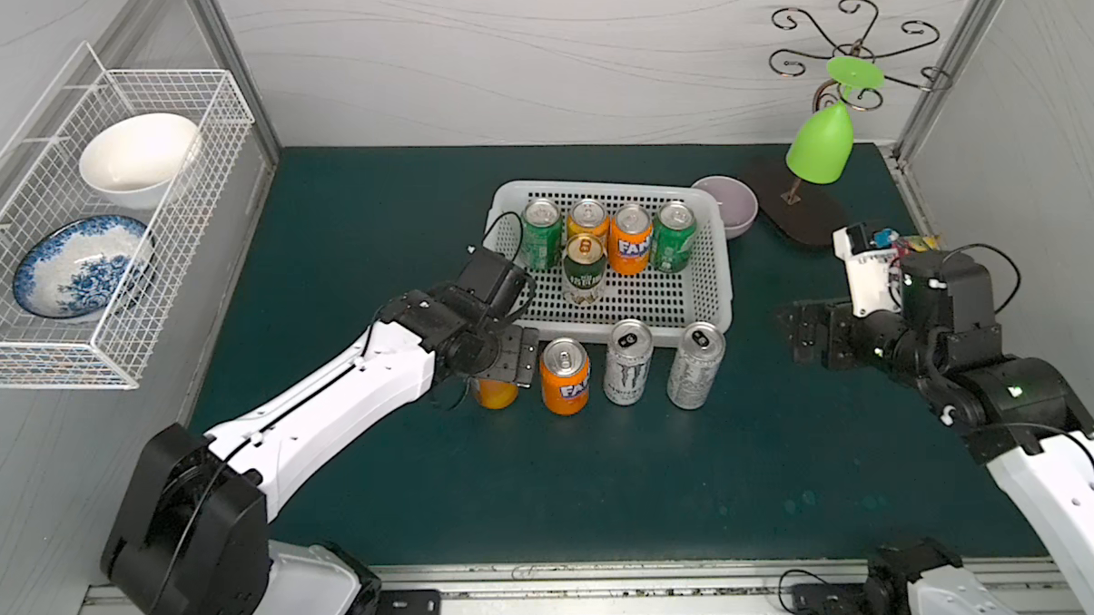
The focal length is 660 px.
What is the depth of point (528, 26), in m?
1.087
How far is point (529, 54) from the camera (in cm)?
111.9
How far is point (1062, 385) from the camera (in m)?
0.502
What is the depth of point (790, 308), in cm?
68.4
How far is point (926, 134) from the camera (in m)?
1.225
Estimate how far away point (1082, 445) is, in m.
0.475
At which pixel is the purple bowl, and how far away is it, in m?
(738, 201), 1.121 m
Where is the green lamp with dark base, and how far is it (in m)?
(801, 201), 1.154 m
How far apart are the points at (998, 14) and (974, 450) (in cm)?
80.0
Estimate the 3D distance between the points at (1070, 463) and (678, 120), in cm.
86.7
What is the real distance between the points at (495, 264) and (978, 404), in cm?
42.6
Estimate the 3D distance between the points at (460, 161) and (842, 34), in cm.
68.1
